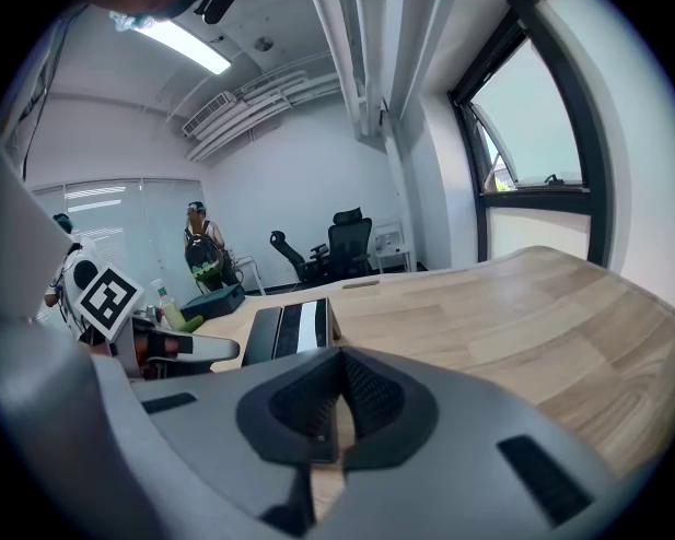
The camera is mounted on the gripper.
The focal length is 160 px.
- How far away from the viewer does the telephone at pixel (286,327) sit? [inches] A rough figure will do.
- around 8 in
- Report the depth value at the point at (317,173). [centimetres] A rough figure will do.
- around 208 cm
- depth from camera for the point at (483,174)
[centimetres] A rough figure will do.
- around 84 cm
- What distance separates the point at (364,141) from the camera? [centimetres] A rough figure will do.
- around 183 cm
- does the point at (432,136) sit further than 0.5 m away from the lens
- yes
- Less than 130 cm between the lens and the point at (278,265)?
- no
